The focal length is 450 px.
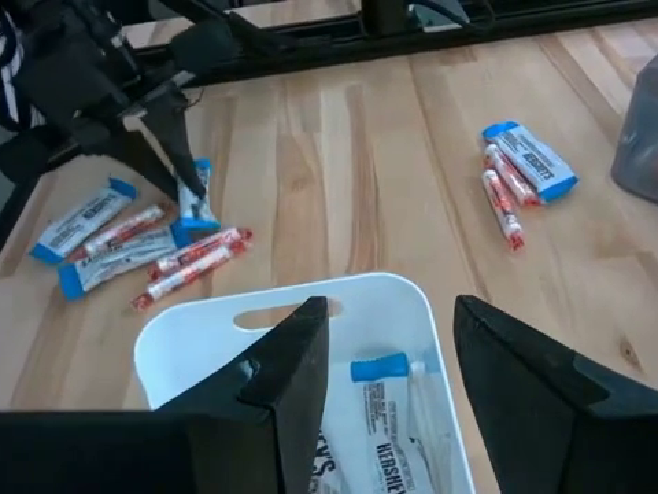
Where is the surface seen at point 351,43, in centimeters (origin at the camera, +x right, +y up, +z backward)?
(2.5, 21.9, -47.6)

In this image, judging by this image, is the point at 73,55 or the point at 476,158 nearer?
the point at 73,55

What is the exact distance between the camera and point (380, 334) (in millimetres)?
242

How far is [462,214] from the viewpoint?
330 millimetres

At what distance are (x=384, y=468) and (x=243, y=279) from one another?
164 mm

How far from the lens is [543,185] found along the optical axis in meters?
0.320

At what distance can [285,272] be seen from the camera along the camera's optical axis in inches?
12.75

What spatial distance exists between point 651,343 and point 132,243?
35.7cm

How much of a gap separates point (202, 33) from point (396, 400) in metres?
0.267

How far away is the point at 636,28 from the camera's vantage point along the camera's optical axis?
44.7 cm

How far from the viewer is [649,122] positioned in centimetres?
27.3

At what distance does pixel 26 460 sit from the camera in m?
0.036

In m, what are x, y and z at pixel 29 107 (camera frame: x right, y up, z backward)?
(-0.191, 0.089, -0.296)

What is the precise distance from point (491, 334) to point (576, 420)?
2.7 centimetres

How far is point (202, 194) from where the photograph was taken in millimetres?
363

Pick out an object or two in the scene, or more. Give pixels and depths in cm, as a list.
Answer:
- packet (195, 206): 35.7 cm

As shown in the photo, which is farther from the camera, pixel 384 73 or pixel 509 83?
pixel 384 73
